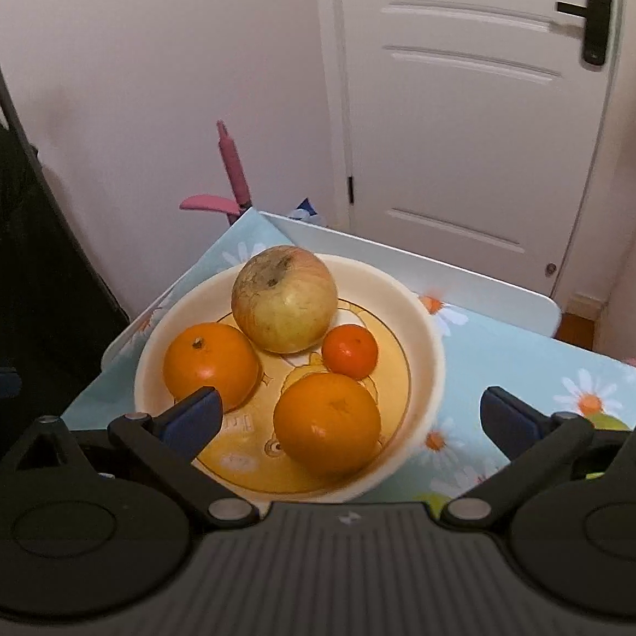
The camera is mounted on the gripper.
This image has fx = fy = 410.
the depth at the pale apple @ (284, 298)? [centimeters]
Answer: About 24.6cm.
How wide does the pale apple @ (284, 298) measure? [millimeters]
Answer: About 70mm.
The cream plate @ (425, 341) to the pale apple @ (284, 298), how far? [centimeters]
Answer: About 9.3cm.
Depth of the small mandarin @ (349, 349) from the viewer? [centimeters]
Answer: About 25.3cm.
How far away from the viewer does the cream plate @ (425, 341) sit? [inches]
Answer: About 10.2in.
